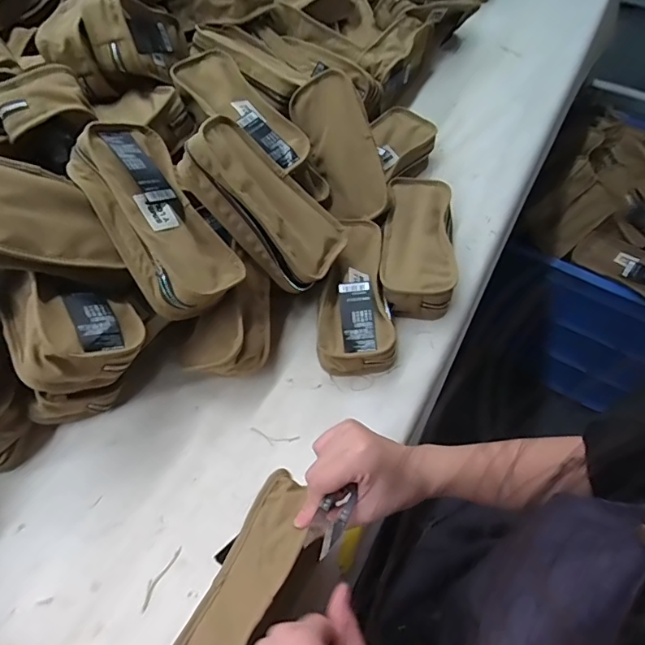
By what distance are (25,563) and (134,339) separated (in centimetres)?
22.9

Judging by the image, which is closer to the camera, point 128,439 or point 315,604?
point 315,604

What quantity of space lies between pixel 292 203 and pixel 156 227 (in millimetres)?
149

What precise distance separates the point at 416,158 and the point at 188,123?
310mm

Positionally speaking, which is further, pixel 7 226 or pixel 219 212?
pixel 219 212

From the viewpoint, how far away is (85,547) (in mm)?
431

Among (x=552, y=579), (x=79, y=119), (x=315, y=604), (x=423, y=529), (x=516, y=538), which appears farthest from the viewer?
(x=423, y=529)

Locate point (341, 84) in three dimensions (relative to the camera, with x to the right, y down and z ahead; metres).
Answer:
(0.023, -0.290, 0.566)

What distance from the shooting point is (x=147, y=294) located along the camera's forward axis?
1.406 feet

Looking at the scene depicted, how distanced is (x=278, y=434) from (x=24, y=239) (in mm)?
287

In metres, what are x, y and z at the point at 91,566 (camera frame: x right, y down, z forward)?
(-0.210, 0.222, 0.422)

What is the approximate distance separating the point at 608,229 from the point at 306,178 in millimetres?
728

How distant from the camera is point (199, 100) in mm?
551

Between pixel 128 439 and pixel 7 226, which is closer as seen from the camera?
pixel 7 226

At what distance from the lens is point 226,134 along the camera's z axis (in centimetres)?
47.7

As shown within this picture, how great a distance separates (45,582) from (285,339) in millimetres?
324

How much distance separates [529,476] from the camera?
1.317 feet

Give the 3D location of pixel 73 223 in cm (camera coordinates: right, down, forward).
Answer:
(-21.8, -8.6, 40.7)

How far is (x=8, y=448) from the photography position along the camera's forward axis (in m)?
0.45

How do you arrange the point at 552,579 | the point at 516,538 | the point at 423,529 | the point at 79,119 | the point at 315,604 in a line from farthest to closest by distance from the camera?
1. the point at 423,529
2. the point at 79,119
3. the point at 315,604
4. the point at 516,538
5. the point at 552,579

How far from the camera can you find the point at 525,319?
1128 mm

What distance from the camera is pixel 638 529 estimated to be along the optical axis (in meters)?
0.27

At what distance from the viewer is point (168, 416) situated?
499mm
